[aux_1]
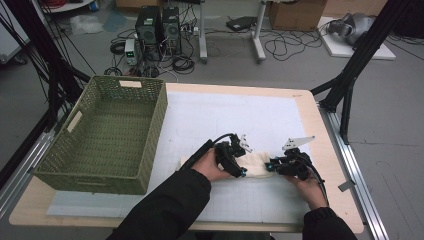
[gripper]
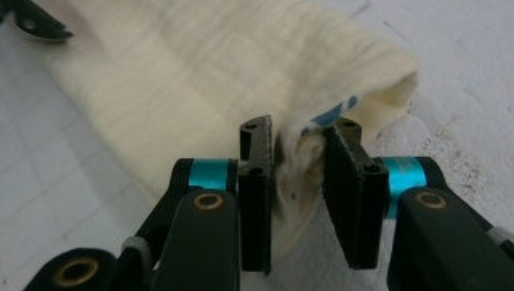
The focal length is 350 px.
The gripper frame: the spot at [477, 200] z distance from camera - 10 centimeters
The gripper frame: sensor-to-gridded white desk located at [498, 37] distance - 12 centimeters
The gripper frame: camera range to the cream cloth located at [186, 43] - 13 centimeters
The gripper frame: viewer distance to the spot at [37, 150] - 14 centimeters
